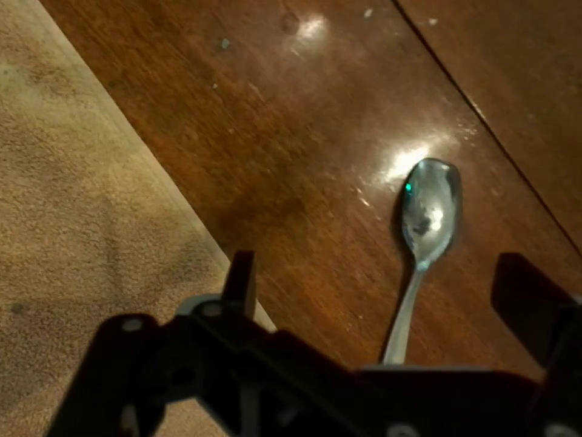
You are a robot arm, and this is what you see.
> When you look at this picture and think about how far things are from the camera, which would you say is nearer, the spot at pixel (570, 248) or the spot at pixel (228, 28)?
spot at pixel (228, 28)
> please estimate depth for the spot at pixel (355, 249)
In m, please. Just the number.
0.285
> distance from camera to the spot at pixel (38, 37) (m)? Just the number.
0.242
> am i right that the spot at pixel (298, 68) is further from camera than the spot at pixel (234, 306)
Yes
> Camera distance of the spot at pixel (131, 254) (m)? Just the number.
0.267
